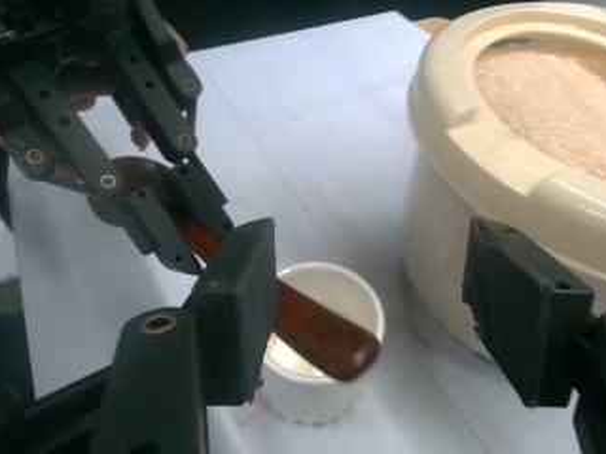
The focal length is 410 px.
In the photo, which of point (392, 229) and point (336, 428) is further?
point (392, 229)

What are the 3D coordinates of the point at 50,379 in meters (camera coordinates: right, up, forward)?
(-0.143, -0.087, 0.244)

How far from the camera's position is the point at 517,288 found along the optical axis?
3.01 inches

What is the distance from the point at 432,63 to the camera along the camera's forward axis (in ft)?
0.61

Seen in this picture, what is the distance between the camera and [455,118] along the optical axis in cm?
15.9

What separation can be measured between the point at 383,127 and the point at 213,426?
30.0 cm

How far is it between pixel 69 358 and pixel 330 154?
0.818 feet

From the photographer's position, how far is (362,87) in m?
0.45

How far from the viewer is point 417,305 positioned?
0.893ft

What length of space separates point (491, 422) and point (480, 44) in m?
0.21

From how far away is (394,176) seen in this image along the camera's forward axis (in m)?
0.36

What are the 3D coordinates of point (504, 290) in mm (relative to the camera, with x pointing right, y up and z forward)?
(42, -13, 82)

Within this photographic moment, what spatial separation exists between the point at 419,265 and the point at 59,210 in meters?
0.27

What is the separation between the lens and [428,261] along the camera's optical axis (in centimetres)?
22.7

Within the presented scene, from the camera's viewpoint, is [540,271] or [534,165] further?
[534,165]

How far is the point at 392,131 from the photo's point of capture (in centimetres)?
39.8

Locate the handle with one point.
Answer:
[332, 345]

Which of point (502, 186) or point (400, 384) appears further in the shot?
point (400, 384)
